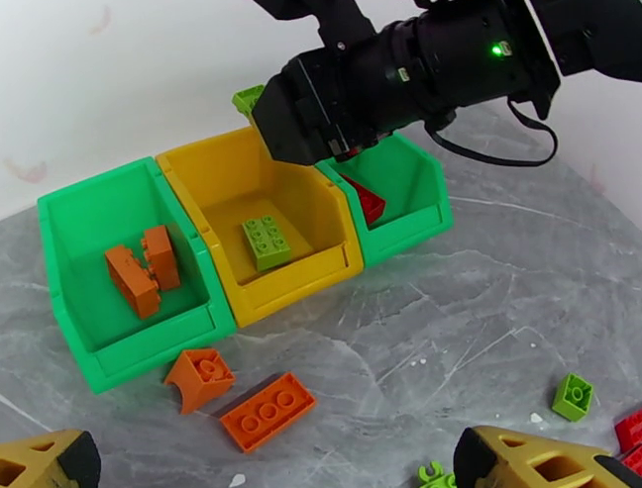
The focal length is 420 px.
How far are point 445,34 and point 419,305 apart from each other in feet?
0.839

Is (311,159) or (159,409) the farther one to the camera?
(159,409)

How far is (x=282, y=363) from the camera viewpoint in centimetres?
31.8

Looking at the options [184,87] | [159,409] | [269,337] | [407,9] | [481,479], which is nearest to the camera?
[481,479]

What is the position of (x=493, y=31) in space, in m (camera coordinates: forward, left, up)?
(0.156, -0.081, 0.096)

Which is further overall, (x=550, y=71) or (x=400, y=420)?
(x=400, y=420)

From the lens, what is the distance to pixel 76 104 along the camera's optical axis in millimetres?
404

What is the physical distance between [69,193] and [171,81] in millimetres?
219

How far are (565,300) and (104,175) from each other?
19.27 inches

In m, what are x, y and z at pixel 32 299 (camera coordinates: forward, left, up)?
(0.324, 0.277, -0.053)

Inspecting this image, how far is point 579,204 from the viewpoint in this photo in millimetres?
526

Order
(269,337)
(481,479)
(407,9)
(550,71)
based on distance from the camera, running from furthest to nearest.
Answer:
(407,9) > (269,337) > (550,71) > (481,479)

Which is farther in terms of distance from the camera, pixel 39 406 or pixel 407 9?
pixel 407 9

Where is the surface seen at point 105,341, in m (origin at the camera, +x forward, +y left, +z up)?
(0.306, 0.180, -0.082)

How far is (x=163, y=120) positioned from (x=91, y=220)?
7.85 inches

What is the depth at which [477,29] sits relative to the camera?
0.160 meters

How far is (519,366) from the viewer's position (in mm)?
333

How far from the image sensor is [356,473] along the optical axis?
0.855ft

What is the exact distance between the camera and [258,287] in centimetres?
31.1

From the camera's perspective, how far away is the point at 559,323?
14.61 inches

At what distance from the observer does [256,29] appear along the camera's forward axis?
19.15 inches

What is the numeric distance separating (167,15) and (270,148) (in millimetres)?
285

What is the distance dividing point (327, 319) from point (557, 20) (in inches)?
11.40
